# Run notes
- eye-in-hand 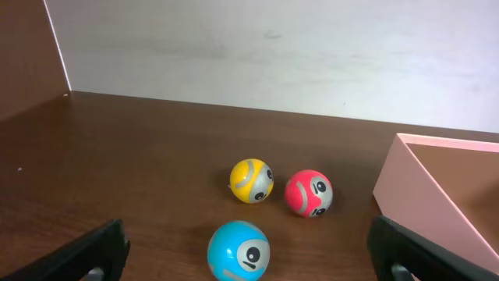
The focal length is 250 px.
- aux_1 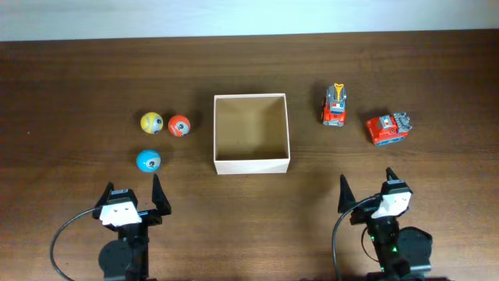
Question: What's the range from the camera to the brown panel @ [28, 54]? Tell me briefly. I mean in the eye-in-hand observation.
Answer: 57.5 cm, roughly.

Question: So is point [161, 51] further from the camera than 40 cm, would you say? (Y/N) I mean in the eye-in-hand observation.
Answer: Y

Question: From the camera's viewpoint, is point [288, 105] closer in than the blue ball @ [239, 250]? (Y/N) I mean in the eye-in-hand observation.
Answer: N

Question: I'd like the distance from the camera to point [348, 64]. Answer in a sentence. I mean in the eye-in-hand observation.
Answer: I'd estimate 57.2 cm.

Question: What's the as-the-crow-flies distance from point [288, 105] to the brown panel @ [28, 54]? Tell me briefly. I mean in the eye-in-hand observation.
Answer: Just about 61.9 cm.

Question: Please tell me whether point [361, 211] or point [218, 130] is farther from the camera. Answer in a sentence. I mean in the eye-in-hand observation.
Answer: Point [218, 130] is the more distant one.

